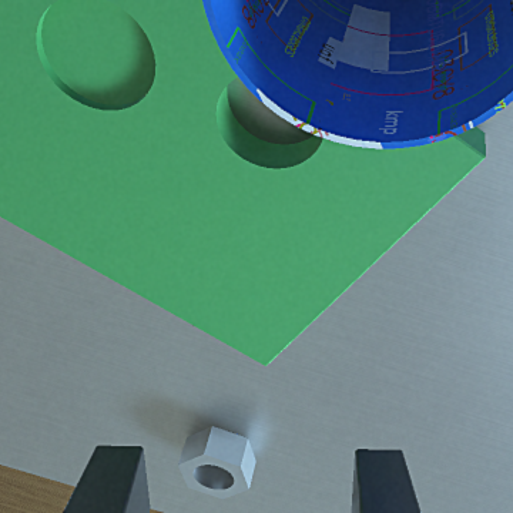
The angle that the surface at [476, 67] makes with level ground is 87°.
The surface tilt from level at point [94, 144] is 0°.
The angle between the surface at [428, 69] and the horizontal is 85°.
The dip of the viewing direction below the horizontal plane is 48°.
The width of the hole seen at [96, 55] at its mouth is 0.03 metres.
